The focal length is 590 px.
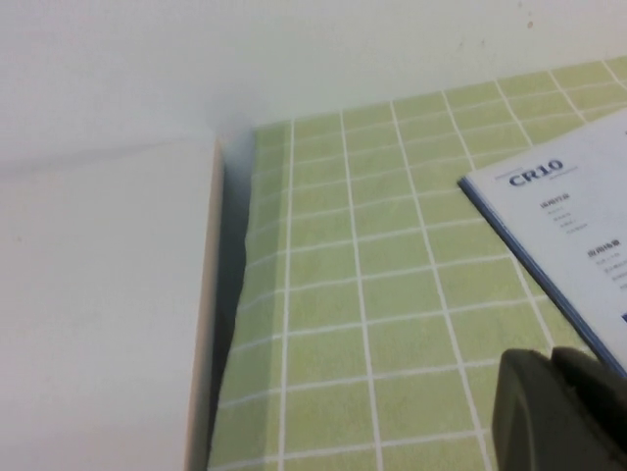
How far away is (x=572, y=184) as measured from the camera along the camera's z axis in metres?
0.432

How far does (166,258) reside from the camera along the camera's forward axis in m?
0.470

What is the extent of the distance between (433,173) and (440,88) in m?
0.152

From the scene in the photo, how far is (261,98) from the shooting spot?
0.598 meters

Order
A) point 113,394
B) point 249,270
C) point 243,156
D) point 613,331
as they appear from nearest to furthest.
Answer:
point 613,331 < point 113,394 < point 249,270 < point 243,156

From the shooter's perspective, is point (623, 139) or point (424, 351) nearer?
point (424, 351)

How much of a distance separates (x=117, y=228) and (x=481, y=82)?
380 millimetres

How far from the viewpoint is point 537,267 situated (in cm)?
37.9

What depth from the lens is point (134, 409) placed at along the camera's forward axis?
1.162 ft

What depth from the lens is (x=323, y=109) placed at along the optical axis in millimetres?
609

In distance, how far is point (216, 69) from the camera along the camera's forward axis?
22.66 inches

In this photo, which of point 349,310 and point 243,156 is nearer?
point 349,310

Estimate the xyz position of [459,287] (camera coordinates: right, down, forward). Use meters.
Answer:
(0.096, 0.028, 0.380)

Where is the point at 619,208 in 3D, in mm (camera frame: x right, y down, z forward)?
(209, -23, 402)

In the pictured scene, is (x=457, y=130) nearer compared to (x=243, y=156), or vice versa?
(x=457, y=130)

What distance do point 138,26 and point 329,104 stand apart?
0.195 meters

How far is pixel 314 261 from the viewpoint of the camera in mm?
430

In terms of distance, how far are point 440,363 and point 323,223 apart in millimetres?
166

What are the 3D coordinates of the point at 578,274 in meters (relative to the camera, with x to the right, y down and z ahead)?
(0.164, 0.019, 0.365)

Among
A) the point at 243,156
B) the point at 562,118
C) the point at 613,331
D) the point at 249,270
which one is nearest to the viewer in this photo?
the point at 613,331

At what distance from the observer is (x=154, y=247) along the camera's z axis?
1.589 ft

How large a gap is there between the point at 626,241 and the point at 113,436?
333 millimetres
